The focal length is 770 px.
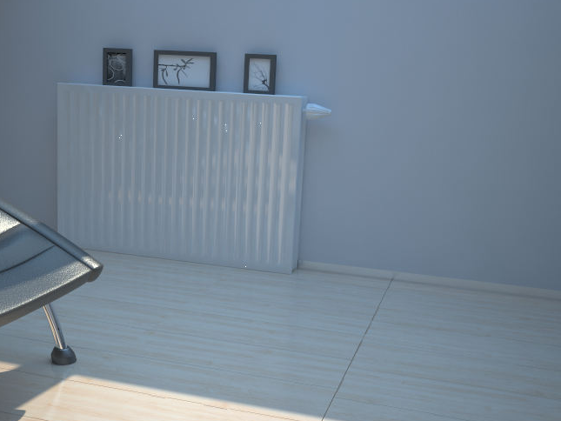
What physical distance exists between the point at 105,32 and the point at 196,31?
1.52ft

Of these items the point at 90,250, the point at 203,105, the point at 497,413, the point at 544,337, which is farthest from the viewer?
the point at 90,250

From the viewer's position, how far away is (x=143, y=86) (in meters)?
3.67

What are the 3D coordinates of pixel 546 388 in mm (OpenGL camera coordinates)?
(804, -538, -2358)

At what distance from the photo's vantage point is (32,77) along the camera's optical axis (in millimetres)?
3816

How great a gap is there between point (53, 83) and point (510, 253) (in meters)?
2.31

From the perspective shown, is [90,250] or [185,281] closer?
[185,281]

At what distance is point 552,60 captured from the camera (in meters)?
3.20

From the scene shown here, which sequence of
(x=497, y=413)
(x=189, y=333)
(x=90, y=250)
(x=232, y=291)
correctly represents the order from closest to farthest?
1. (x=497, y=413)
2. (x=189, y=333)
3. (x=232, y=291)
4. (x=90, y=250)

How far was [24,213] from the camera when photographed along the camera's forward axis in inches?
86.7

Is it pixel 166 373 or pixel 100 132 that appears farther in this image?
pixel 100 132

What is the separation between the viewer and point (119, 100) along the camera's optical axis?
3579 millimetres

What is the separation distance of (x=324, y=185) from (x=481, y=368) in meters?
1.28

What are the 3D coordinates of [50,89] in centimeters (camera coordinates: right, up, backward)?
(-115, 60, -381)

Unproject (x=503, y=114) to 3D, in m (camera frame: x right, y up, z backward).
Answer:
(0.93, 0.40, -3.28)

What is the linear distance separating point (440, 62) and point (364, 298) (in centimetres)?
105

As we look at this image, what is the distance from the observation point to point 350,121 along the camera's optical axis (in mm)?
3450

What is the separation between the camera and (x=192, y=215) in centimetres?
358

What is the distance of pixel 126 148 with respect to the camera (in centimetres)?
361

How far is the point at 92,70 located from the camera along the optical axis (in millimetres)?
3728

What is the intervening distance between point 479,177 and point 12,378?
209 cm

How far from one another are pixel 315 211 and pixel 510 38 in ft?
3.63
